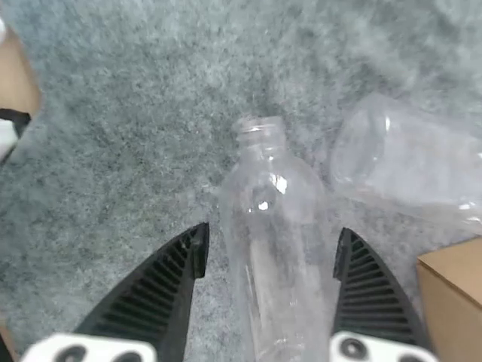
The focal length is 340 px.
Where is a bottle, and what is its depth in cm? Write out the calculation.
Pixel: (272, 280)
Endpoints: (225, 242), (322, 238)
Apparent size = sqrt((322 - 225)^2 + (242 - 238)^2) = 97 px
True size ≈ 4.5 cm
Distance from the camera = focal length * true size / apparent size = 340 * 4.5 / 97 = 15.8 cm
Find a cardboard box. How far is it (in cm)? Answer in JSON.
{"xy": [449, 271], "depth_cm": 15.0}
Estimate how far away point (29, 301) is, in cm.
15.5
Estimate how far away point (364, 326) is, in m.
0.09
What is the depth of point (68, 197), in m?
0.15
